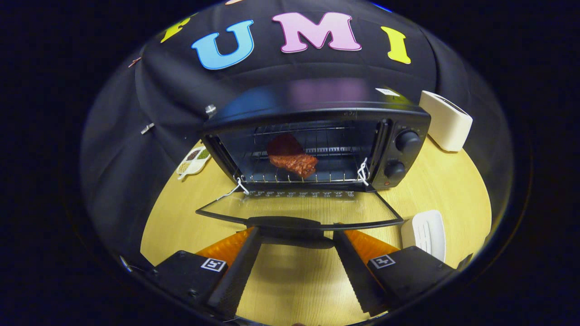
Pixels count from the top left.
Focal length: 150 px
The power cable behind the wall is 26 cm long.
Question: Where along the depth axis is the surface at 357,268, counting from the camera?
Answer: Approx. 6.8 centimeters

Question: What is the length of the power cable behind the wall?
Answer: The power cable is 26 cm long.

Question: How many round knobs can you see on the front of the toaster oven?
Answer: There are two round knobs on the oven.

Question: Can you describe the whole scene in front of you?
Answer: A black toaster oven stands open on a pale wooden table, with a reddish-brown item on the rack inside. Dark cloth hangs behind it with colourful letters on it, and a few white objects sit around the oven. My gripper's two fingers, with orange parts, reach in from the bottom of the view.

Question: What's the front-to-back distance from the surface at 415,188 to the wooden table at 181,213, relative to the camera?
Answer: Approx. 8.0 centimeters

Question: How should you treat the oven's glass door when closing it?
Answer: Lift it gently by its edge.

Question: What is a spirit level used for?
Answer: A spirit level is used to check whether a surface is perfectly horizontal or vertical.

